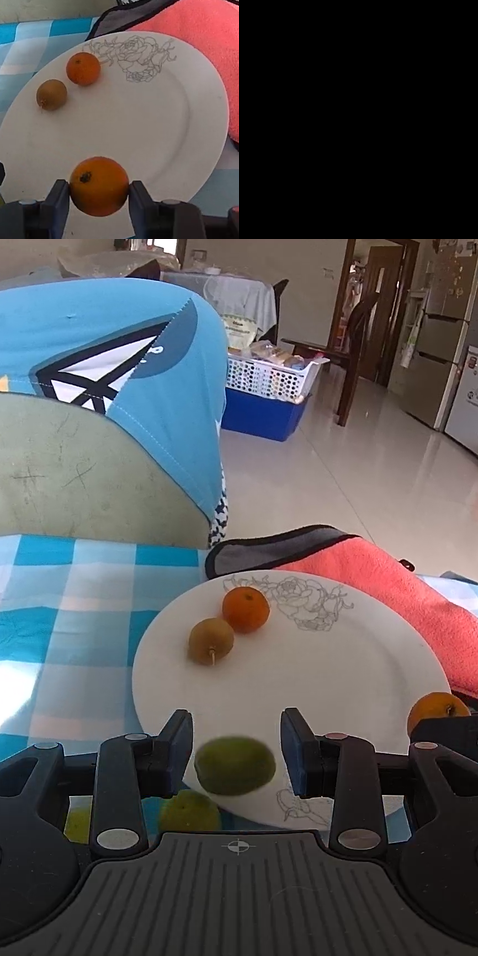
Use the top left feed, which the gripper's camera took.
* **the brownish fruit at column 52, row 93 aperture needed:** 30 millimeters
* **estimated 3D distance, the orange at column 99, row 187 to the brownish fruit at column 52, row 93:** 167 millimeters
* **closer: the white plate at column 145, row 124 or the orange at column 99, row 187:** the orange
